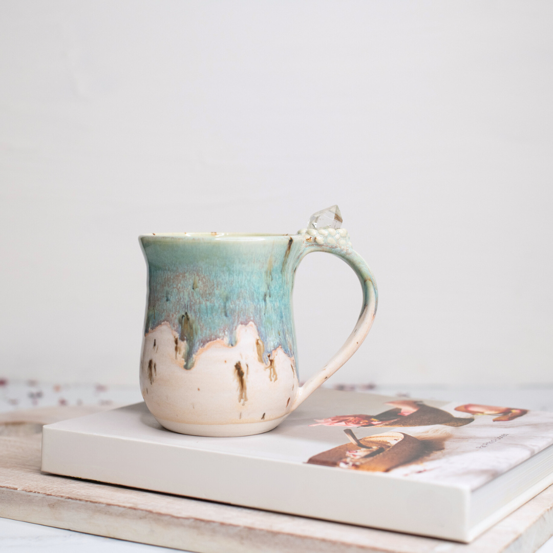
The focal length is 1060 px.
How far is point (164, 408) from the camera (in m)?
0.542
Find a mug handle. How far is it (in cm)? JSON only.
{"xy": [367, 309], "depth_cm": 57.3}
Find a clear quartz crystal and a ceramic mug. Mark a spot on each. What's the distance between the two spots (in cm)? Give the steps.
Clear quartz crystal: at (326, 218), depth ≈ 56.7 cm
Ceramic mug: at (232, 327), depth ≈ 53.5 cm
Difference across the image ≈ 7.5 cm
Depth difference = 56.7 − 53.5 = 3.2 cm
Distance = √(difference across the image² + depth difference²) = √(7.5² + 3.2²) = 8.2 cm
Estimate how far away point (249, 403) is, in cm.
53.4
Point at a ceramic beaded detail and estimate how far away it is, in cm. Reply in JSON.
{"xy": [327, 236], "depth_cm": 56.1}
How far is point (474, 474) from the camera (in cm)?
47.9
